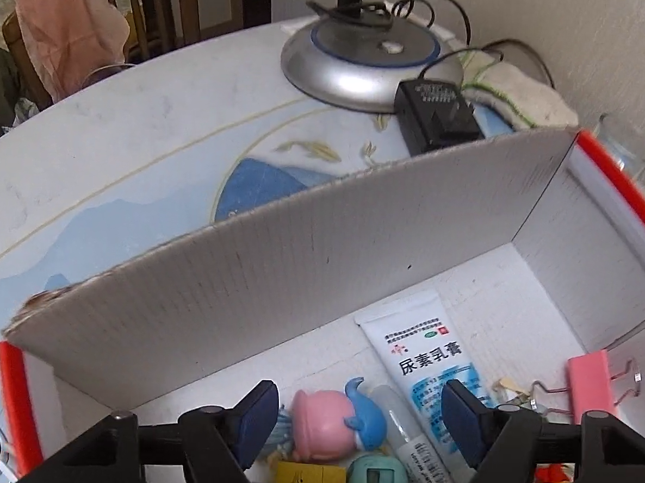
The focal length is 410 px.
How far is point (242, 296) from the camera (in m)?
0.167
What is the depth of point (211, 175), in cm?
28.3
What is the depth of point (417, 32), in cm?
36.1
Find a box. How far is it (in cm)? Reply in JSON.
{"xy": [550, 261], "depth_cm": 24.9}
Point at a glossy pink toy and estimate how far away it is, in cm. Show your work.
Pixel: (321, 436)
Edges: (292, 426), (345, 425)
Apparent size = √((345 - 292)² + (426 - 425)²) = 53 px
True size ≈ 2.4 cm
Depth = focal length × true size / apparent size = 410 × 2.4 / 53 = 18.6 cm
